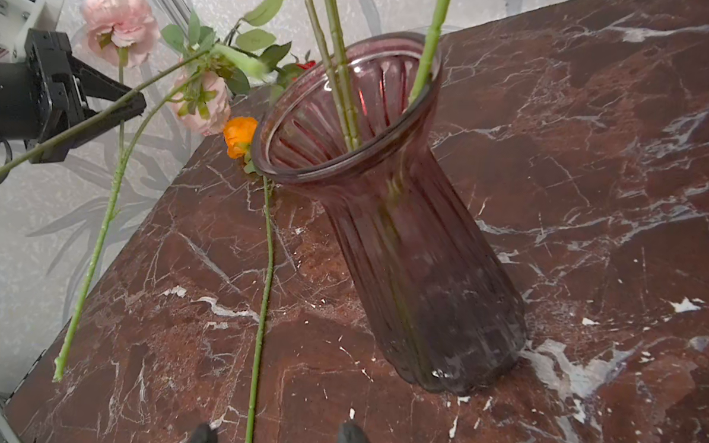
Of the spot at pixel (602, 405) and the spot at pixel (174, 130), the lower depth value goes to the spot at pixel (602, 405).
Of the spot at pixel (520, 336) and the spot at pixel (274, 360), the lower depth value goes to the spot at pixel (520, 336).
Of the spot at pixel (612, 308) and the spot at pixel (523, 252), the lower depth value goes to the spot at pixel (612, 308).
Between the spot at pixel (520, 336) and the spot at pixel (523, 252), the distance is nine centimetres.
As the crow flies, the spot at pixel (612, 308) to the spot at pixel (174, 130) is eighty centimetres.
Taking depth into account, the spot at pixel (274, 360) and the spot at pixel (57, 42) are thirty-two centimetres apart.
